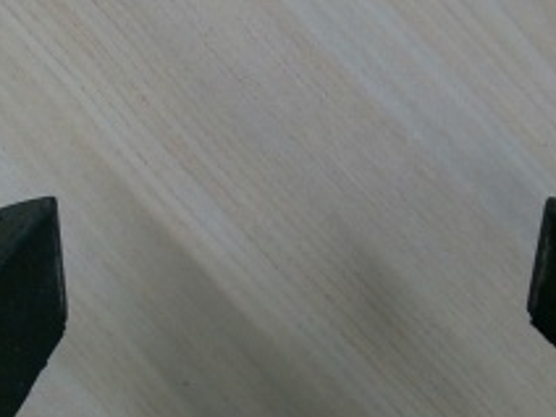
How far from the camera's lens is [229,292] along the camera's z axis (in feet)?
0.418

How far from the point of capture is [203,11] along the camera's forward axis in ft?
0.441

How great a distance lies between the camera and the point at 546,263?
95 millimetres

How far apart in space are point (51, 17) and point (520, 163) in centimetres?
11.7

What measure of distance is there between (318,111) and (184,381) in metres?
0.068

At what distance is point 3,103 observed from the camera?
126 millimetres

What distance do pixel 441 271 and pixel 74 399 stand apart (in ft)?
0.283

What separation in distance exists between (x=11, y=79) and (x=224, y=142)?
51 millimetres

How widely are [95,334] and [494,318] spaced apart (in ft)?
0.295

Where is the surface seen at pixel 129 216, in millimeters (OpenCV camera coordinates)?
(-33, 2, 127)

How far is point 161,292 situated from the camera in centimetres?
12.5

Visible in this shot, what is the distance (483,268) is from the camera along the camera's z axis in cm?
13.5

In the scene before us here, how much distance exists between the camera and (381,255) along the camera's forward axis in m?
0.133

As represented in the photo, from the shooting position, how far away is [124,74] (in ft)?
0.427

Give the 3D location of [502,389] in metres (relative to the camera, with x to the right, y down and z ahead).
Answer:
(0.050, 0.041, 0.132)

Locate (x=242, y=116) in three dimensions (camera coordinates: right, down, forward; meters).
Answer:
(-0.008, -0.022, 0.133)

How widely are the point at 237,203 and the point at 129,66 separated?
1.60 inches

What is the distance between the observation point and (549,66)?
14.4 centimetres
